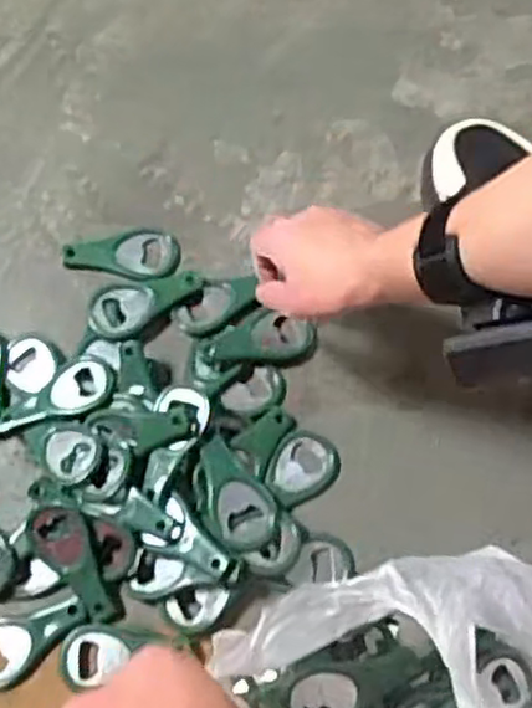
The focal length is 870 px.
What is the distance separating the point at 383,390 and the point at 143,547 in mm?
219

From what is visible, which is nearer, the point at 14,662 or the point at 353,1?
the point at 14,662

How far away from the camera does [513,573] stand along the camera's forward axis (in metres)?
0.511

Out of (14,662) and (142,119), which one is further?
(142,119)

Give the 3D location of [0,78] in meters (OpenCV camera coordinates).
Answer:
(-0.238, -0.246, 0.787)

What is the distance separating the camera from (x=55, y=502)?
619 mm

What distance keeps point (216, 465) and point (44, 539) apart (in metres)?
0.136

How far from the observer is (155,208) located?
0.737 metres

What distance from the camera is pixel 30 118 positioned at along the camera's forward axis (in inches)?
30.48

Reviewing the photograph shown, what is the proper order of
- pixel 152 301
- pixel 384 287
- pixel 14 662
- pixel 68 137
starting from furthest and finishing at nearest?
pixel 68 137, pixel 152 301, pixel 14 662, pixel 384 287

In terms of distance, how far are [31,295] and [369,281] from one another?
0.329m

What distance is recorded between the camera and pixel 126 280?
70.9 cm

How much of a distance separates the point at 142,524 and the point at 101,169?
0.315 m

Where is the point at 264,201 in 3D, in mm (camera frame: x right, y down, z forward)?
(-2, -128, 739)

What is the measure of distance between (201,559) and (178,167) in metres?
0.340

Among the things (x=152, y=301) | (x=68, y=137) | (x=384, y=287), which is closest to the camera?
(x=384, y=287)

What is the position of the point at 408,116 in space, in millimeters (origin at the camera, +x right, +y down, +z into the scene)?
(122, -204, 759)

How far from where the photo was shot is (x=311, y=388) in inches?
26.77

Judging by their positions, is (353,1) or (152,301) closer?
(152,301)

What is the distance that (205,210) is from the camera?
0.729 metres

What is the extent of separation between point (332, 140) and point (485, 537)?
0.354 m

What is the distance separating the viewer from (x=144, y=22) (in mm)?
802

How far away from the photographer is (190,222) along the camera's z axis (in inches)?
28.68
